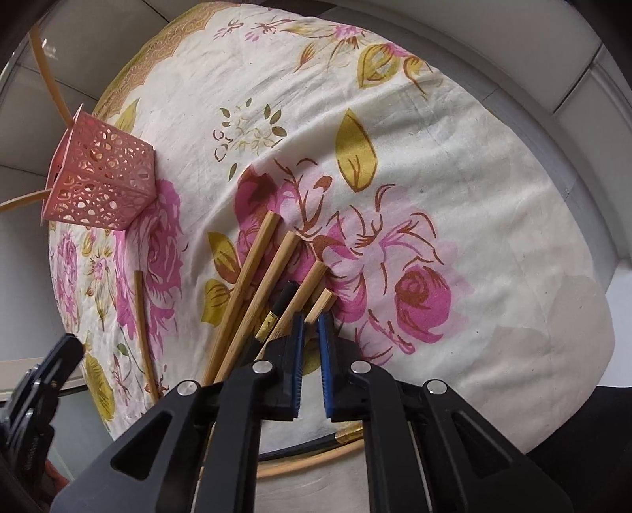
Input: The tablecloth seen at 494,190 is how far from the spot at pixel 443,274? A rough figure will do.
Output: About 6 cm.
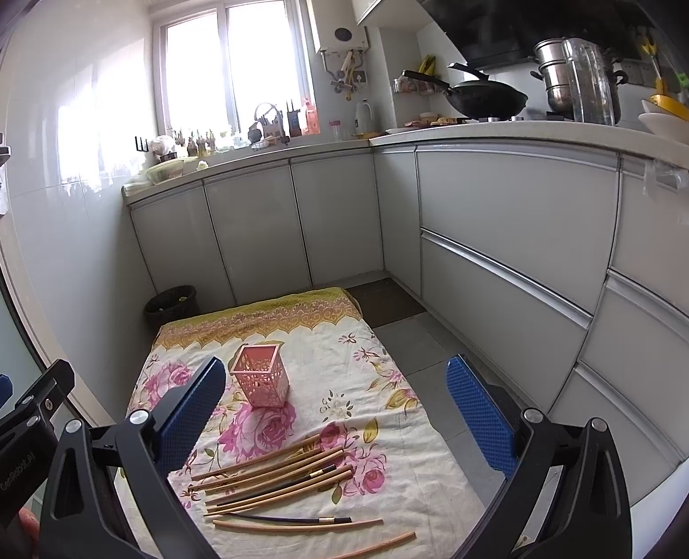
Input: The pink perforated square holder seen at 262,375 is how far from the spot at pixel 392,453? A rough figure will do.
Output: About 25 cm.
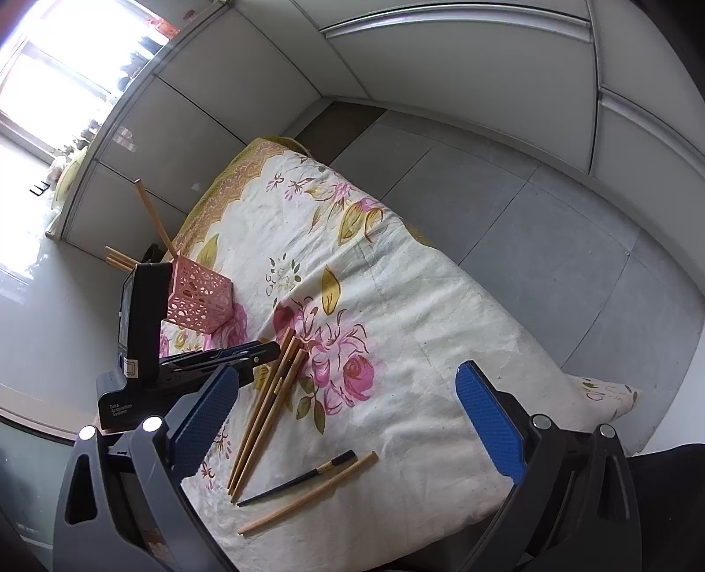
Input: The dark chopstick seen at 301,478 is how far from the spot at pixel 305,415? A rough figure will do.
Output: About 7 cm.
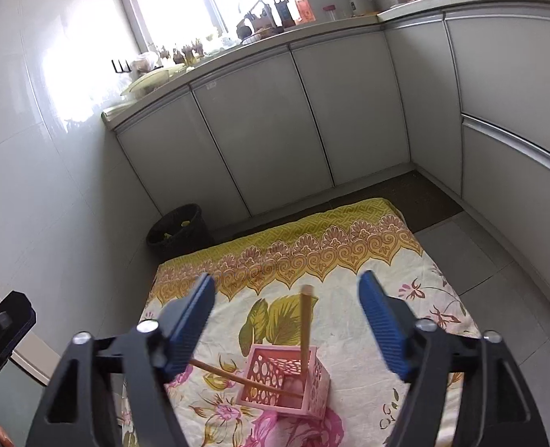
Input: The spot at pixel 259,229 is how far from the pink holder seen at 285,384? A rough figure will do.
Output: About 89 cm.
